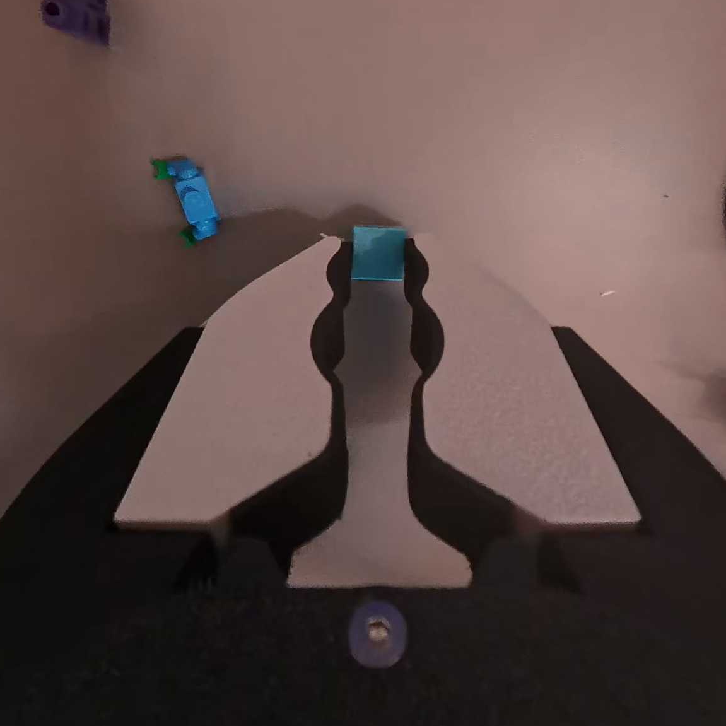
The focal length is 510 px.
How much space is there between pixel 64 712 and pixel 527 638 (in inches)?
1.66

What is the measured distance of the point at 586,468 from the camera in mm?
72

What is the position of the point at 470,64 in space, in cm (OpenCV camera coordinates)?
(3.0, -8.3, 12.8)

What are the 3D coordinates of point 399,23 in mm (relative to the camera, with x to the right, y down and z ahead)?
(10, -92, 123)

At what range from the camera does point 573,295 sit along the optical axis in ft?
0.515

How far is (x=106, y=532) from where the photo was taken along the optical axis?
6.8 cm

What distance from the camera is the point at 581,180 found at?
5.56 inches

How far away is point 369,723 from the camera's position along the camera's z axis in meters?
0.050

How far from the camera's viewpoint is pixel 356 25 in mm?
123

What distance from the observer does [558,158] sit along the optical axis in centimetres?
13.8

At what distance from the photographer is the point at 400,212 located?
0.145m

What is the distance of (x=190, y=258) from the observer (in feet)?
0.497

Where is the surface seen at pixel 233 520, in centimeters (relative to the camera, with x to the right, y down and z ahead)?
(-1.6, 1.9, 6.9)
